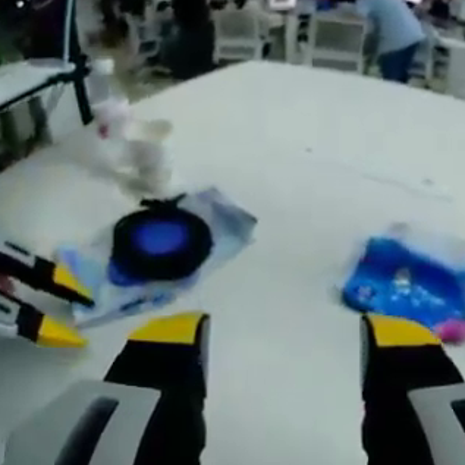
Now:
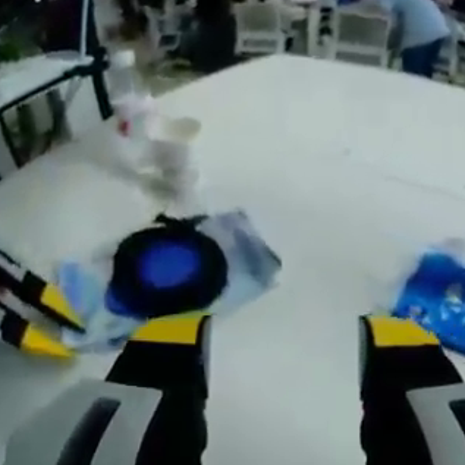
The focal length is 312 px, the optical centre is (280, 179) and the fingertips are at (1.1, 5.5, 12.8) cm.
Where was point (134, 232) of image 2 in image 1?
[124, 216]
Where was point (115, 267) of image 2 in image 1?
[114, 245]
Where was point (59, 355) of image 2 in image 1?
[72, 342]
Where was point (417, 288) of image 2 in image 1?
[367, 271]
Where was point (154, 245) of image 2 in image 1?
[145, 223]
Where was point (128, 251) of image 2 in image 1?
[123, 229]
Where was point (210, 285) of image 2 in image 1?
[197, 250]
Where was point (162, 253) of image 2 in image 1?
[152, 228]
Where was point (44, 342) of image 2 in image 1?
[58, 330]
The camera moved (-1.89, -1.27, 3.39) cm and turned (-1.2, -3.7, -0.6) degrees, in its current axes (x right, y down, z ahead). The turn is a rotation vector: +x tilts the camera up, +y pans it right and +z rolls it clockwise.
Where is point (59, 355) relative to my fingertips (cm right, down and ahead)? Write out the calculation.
Match in image 1: (72, 342)
Lens distortion: too large to triangulate
Depth ~ 17.5 cm
Right of the camera ~ -18.0 cm
Down from the camera ~ 14.4 cm
From the fingertips = (right, down, depth) - fingertips = (-18.0, 14.4, 17.5) - (1.1, 5.5, 12.8) = (-19.1, 8.9, 4.7) cm
Between the fingers? no
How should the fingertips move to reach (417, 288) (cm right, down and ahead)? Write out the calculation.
Match in image 1: (367, 271)
Lens distortion: too large to triangulate
Depth ~ 23.8 cm
Right of the camera ~ 11.8 cm
Down from the camera ~ 9.4 cm
From the fingertips = (right, down, depth) - fingertips = (11.8, 9.4, 23.8) - (1.1, 5.5, 12.8) = (10.7, 3.9, 11.0) cm
Between the fingers? no
